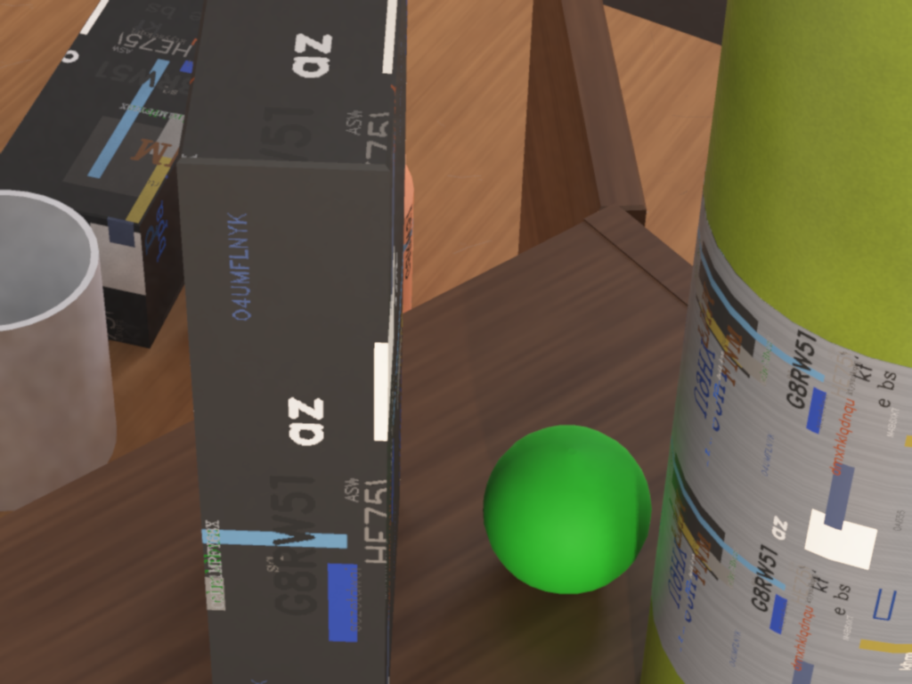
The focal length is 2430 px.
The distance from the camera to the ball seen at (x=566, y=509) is 0.554 meters.
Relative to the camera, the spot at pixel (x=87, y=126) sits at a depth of 1.054 meters.
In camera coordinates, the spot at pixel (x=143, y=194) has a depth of 1.023 meters.
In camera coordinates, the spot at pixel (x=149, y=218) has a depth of 1.020 meters.
